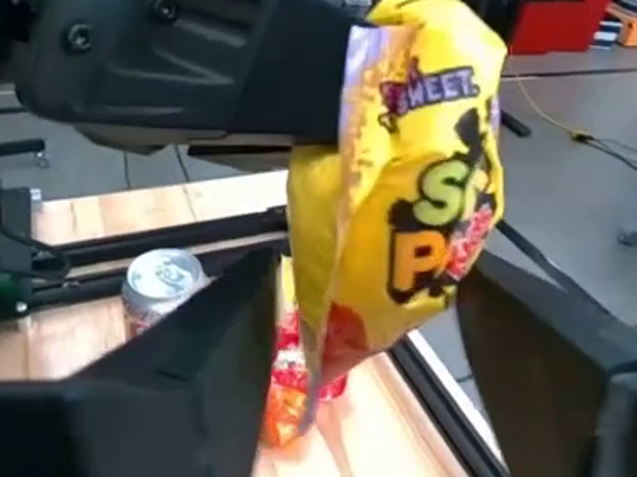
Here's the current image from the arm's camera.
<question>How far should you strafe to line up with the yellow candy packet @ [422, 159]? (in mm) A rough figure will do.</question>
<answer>It comes to 5 mm to the right.</answer>
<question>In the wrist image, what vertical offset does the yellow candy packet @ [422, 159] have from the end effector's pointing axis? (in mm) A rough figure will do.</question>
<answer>29 mm up.</answer>
